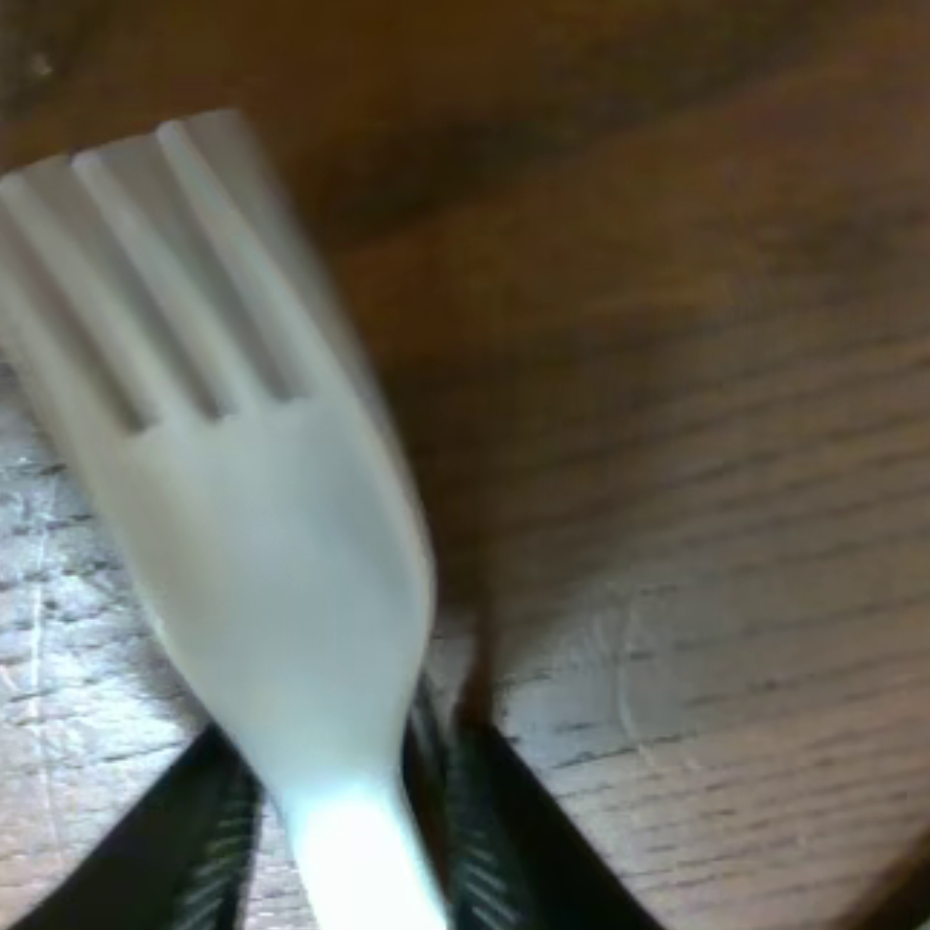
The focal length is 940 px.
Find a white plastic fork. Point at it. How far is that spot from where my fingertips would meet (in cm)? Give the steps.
Where the fingertips would meet: pixel (343, 794), depth ≈ 9.5 cm
White plastic fork: pixel (133, 257), depth ≈ 6.9 cm
Forward = object depth - fingertip depth = 6.9 - 9.5 = -2.6 cm
Right of the fingertips ≈ -1.5 cm
Down from the fingertips ≈ -4.9 cm
Total distance = √(forward² + right² + down²) = √((-2.6)² + (-1.5)² + (-4.9)²) = 5.7 cm
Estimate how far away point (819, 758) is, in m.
0.096
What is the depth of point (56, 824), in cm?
10.1
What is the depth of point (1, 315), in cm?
7.3
